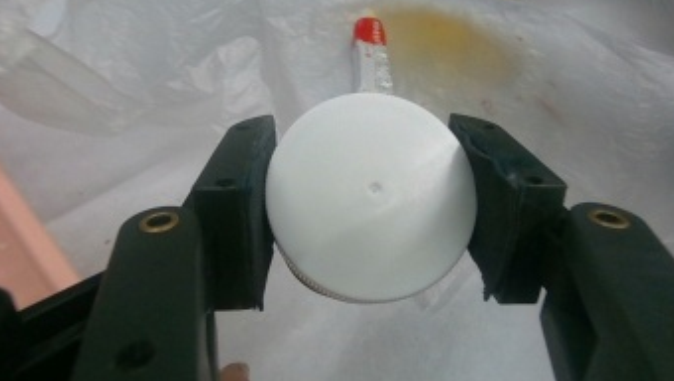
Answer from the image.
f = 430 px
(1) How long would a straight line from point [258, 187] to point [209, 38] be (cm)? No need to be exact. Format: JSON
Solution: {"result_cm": 23}
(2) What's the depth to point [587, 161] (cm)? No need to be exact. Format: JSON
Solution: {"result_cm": 27}
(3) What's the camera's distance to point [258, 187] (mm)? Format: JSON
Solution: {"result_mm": 89}
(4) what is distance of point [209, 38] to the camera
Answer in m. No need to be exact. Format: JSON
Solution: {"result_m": 0.29}
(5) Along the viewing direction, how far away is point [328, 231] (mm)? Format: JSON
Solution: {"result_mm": 90}
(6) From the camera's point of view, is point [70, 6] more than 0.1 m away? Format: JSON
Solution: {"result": true}
